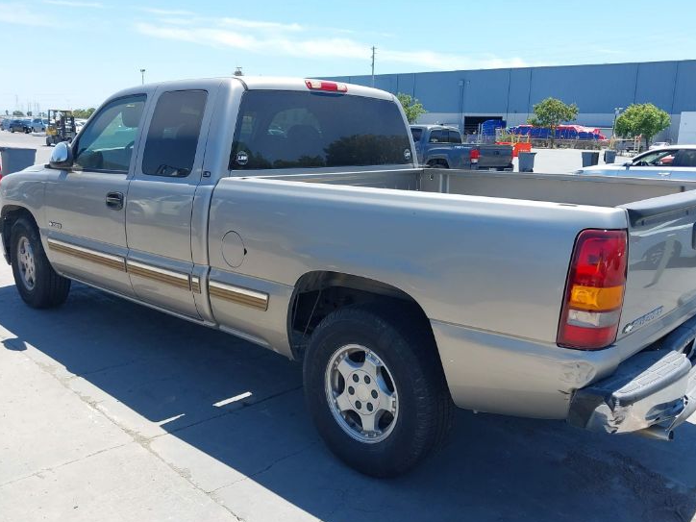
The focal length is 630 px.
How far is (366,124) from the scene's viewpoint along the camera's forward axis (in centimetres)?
477

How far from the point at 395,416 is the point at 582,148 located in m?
57.2

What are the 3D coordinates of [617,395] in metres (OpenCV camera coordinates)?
(1.05, 0.53, 2.41)

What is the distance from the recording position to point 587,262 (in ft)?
7.81

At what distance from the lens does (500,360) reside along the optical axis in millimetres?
2637

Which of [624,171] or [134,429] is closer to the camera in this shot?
[134,429]

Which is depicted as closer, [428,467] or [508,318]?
[508,318]

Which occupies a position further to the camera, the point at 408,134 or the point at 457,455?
the point at 408,134

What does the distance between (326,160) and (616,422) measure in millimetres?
2745

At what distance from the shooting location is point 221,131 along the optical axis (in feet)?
12.9

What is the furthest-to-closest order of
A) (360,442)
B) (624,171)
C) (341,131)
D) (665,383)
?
(624,171) → (341,131) → (360,442) → (665,383)

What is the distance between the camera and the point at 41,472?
3310 mm

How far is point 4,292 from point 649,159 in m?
10.5

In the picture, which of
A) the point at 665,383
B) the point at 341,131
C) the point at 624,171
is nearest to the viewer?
the point at 665,383

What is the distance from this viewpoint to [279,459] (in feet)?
11.3

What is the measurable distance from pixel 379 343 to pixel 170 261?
5.76ft

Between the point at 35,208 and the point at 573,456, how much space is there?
4.72 m

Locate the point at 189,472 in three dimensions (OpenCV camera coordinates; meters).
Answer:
(-0.83, 1.11, 3.32)

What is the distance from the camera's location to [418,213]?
2.81m

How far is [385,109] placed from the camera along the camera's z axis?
496 cm

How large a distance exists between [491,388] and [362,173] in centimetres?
222

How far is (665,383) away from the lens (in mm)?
2563

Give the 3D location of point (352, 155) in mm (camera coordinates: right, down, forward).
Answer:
(33, -789, 4658)
